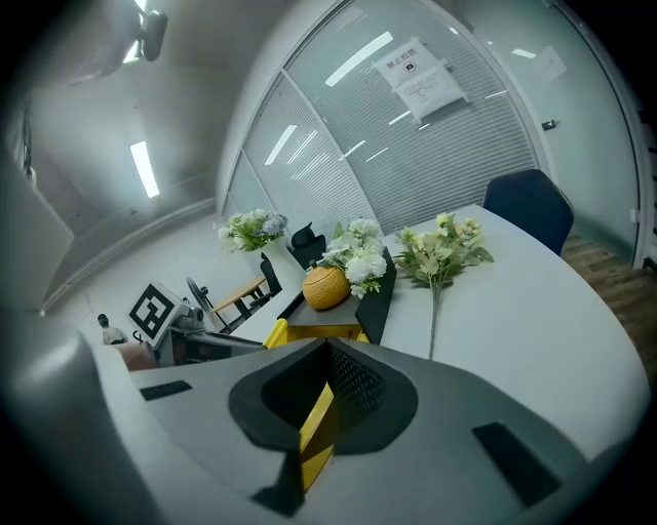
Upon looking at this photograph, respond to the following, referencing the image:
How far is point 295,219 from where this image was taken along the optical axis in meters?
1.669

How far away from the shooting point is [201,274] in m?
2.939

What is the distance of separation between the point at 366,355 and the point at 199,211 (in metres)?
4.536

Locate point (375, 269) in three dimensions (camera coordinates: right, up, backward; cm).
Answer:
(8.2, -1.3, -26.1)

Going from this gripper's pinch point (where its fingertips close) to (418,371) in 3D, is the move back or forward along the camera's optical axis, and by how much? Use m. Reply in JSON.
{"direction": "back", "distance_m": 0.052}

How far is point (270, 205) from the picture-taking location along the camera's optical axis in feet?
6.028

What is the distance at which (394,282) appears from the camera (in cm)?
36.4

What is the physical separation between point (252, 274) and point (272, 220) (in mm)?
3639

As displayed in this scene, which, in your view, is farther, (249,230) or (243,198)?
(243,198)

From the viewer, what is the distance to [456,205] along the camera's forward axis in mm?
736

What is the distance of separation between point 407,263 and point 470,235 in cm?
15.6

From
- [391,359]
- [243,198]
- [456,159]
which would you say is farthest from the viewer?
[243,198]

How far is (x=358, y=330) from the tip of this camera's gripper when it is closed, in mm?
188

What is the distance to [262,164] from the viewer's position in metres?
1.559

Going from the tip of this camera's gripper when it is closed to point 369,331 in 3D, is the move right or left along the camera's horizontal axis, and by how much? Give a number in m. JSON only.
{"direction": "right", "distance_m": 0.066}

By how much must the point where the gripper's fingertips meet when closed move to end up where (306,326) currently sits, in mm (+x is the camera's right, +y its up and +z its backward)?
(-33, -68, -167)

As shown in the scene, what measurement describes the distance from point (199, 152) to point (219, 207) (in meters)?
1.307

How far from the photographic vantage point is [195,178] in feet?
7.927

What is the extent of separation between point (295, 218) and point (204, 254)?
285.7 cm

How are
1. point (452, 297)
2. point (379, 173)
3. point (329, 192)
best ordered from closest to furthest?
point (452, 297)
point (379, 173)
point (329, 192)

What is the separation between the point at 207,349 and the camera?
146 millimetres

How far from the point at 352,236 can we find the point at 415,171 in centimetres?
85.3

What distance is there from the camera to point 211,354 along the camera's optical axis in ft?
0.483

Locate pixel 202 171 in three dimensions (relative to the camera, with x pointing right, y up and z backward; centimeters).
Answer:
(-261.7, 188.1, -244.3)

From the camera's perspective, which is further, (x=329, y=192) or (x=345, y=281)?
(x=329, y=192)

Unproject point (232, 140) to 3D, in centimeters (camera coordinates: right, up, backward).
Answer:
(-133.7, 169.2, -163.9)

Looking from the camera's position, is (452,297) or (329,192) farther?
(329,192)
